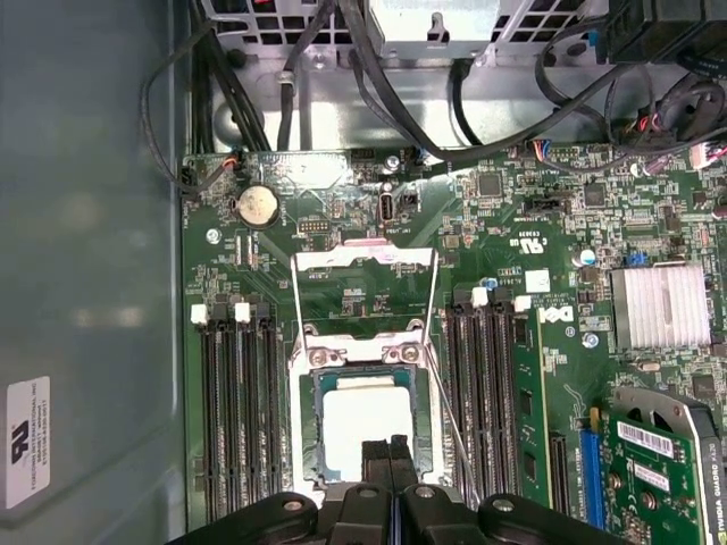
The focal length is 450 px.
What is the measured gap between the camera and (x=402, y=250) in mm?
236

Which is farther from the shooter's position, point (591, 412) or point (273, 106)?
point (273, 106)

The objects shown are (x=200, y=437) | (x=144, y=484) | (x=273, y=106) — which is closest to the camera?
(x=144, y=484)

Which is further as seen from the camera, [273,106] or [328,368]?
[273,106]

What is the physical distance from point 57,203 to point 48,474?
76 mm

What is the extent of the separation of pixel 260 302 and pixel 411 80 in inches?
6.07

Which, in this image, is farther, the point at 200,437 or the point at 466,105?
the point at 466,105

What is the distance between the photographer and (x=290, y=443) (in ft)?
0.74

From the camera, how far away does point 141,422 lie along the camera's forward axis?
0.18 m

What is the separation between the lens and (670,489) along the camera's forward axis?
17.6cm

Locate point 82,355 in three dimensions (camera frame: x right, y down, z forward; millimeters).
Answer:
(-88, 25, 141)

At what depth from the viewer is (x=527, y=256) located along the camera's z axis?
0.788 feet

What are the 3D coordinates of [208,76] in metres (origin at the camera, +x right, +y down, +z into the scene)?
(-0.087, -0.114, 0.254)

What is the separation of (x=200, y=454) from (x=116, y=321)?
92 mm

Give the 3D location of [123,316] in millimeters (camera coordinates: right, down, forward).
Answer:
(-90, 15, 170)

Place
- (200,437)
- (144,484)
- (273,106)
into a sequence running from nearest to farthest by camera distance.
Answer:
(144,484), (200,437), (273,106)

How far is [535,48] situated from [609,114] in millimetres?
60

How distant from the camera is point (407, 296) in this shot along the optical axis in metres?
0.23

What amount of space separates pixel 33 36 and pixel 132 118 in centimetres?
5.8

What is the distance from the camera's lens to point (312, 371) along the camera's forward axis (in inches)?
8.88

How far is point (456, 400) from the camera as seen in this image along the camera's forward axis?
0.23 m

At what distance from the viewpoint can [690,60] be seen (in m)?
0.20
